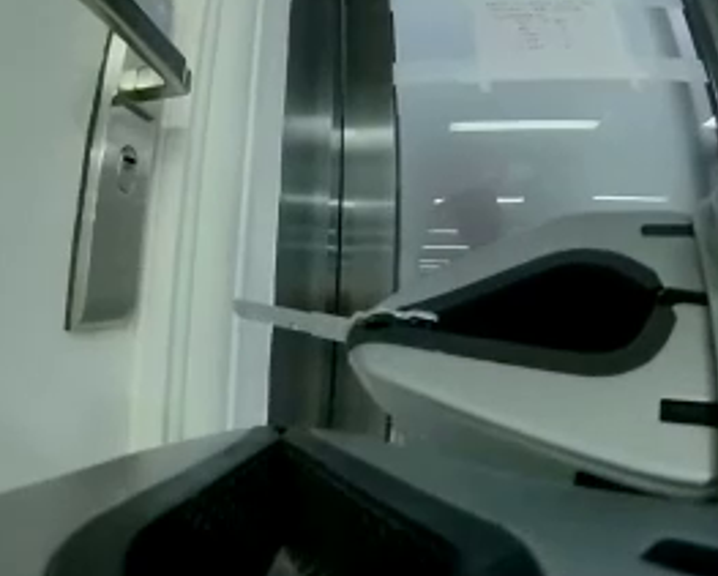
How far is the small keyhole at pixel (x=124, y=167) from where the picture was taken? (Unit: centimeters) Close to 27.3 cm.
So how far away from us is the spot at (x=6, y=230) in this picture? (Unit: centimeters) Estimated at 18.4 cm.
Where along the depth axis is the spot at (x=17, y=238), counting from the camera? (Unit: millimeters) Its depth is about 193 mm.
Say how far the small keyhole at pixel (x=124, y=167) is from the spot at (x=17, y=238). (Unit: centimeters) They're about 10.7 cm apart.
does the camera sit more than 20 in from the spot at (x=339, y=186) yes
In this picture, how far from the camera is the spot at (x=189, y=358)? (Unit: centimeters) Somewhere near 35.5 cm.
